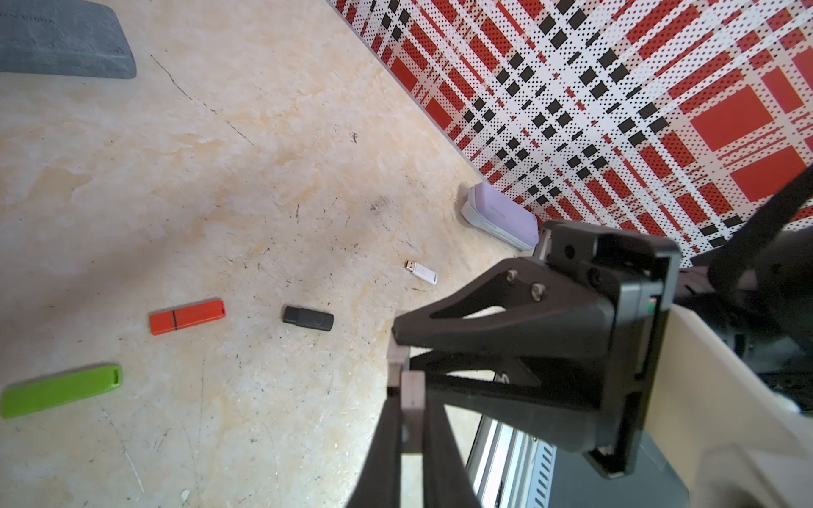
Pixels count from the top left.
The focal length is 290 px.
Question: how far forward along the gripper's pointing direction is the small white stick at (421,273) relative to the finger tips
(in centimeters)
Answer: About 30.8 cm

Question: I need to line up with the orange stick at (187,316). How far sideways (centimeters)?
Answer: 20.7 cm left

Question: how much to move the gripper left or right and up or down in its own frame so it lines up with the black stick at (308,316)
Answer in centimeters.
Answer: 11.5 cm left and 11.8 cm down

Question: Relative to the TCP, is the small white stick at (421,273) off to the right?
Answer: Yes

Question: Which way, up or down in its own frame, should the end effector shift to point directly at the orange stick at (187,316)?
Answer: Down

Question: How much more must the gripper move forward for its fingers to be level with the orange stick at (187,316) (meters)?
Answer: About 0.148 m

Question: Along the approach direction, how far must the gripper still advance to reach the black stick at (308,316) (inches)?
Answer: About 7.6 in

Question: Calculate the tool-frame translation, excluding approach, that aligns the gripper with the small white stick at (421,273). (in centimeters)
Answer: 1.6 cm right and 13.4 cm down

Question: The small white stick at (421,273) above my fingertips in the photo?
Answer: Yes

